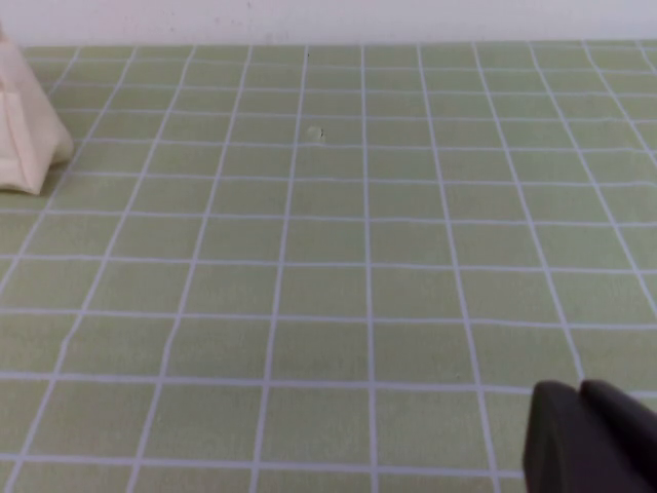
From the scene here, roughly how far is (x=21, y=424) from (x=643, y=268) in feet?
1.11

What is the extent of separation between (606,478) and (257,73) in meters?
0.48

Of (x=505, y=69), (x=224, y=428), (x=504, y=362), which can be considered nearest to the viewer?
(x=224, y=428)

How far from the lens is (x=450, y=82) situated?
0.52 meters

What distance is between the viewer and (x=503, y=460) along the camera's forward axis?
0.896ft

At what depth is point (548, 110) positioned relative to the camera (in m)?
0.49

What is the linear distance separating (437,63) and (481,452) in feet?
1.22

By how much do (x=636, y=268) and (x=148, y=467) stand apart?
0.939 feet

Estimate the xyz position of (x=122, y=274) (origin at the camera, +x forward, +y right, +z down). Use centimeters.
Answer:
(34.7, -11.3, 0.8)

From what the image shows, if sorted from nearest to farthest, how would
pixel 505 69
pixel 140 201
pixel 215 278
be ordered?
pixel 215 278 < pixel 140 201 < pixel 505 69

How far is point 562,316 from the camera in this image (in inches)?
13.19

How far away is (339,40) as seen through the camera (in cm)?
56.9

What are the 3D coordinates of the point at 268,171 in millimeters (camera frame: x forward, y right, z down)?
(423, -39, -60)

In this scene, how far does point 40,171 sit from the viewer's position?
0.38 metres

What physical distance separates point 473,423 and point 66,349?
198 mm

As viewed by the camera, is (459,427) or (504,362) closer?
(459,427)

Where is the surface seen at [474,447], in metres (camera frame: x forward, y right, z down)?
(0.277, 0.066, 0.083)

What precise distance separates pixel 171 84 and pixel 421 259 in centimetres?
26.7

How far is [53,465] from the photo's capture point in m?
0.26

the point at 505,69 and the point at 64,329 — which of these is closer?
the point at 64,329

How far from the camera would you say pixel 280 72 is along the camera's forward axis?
52.5 centimetres

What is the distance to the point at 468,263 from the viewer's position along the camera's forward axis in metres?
0.36

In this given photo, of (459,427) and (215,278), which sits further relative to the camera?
(215,278)
